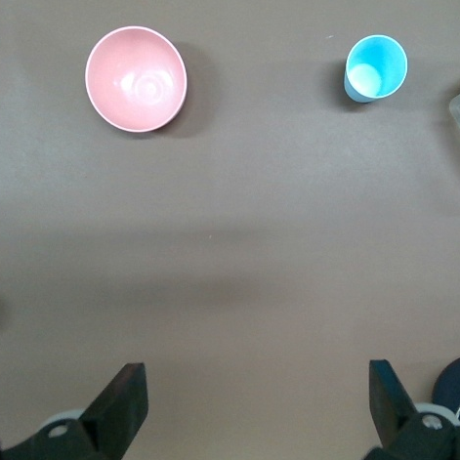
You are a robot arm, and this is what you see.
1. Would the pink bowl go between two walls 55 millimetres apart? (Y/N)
N.
